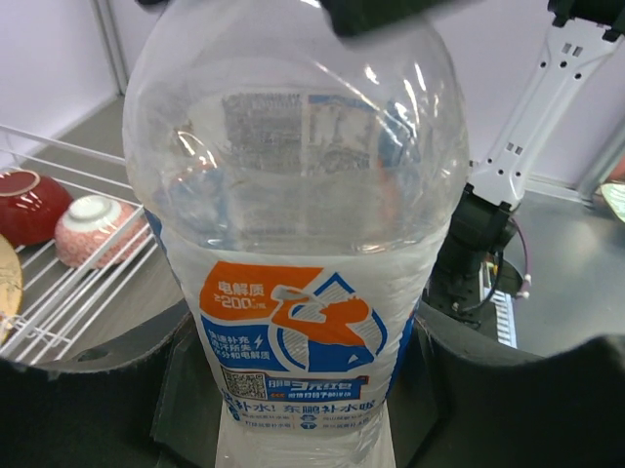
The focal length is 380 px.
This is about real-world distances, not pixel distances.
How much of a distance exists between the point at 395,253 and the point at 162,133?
4.8 centimetres

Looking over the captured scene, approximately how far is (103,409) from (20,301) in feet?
1.60

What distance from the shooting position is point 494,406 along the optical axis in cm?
5.4

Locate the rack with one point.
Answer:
(59, 283)

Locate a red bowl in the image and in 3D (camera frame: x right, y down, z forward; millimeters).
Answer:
(24, 200), at (-374, -46, 492)

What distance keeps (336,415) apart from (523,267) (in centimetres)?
59.3

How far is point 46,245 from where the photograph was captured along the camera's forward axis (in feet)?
1.70

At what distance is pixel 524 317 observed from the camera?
53.0 cm

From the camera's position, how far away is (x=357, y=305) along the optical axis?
0.241ft

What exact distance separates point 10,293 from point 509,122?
0.59 meters

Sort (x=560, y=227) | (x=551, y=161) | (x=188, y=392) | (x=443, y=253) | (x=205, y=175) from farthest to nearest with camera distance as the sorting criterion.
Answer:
1. (x=551, y=161)
2. (x=560, y=227)
3. (x=443, y=253)
4. (x=188, y=392)
5. (x=205, y=175)

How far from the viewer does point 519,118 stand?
41.4cm

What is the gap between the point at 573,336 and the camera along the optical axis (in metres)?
0.51

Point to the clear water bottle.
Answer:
[298, 244]

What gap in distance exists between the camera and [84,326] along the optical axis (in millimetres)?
445

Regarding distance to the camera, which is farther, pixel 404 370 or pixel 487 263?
pixel 487 263

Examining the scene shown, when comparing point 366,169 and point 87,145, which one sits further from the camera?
point 87,145

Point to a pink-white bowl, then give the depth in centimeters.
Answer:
[88,219], 47.4 centimeters

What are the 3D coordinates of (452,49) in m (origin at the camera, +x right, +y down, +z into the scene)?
(0.238, -0.320, 0.650)

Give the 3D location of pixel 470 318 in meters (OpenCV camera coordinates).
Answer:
(0.211, 0.111, 0.514)

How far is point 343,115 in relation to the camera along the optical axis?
6.8 cm
